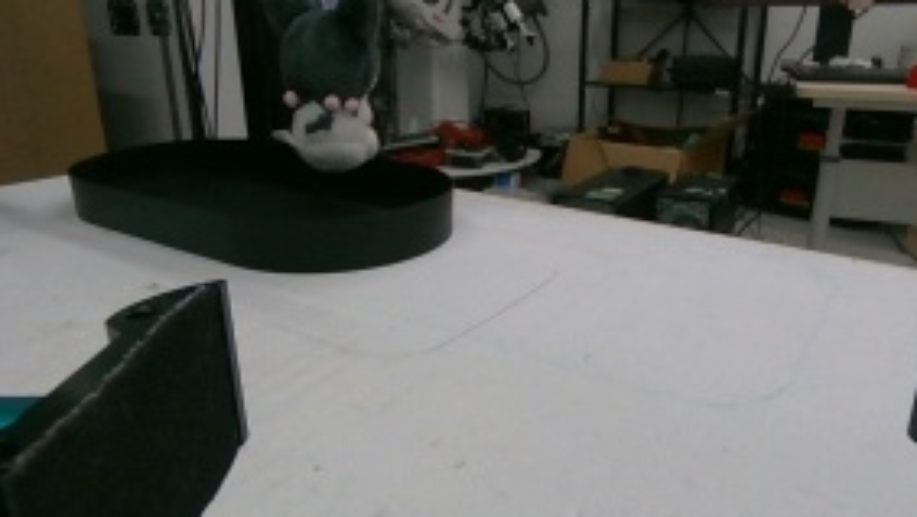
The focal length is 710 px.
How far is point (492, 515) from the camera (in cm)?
20.4
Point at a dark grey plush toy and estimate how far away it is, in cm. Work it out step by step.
Position in the image: (330, 37)
Edges: (317, 4), (317, 167)
Size in pixels = 167 - 4 = 163 px
Actual size ≈ 10.4 cm
Distance = focal length * actual size / size in pixels = 710 * 10.4 / 163 = 45.3 cm
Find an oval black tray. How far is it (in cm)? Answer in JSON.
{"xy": [206, 186], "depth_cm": 55.9}
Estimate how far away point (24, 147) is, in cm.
198.5
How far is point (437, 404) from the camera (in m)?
0.261
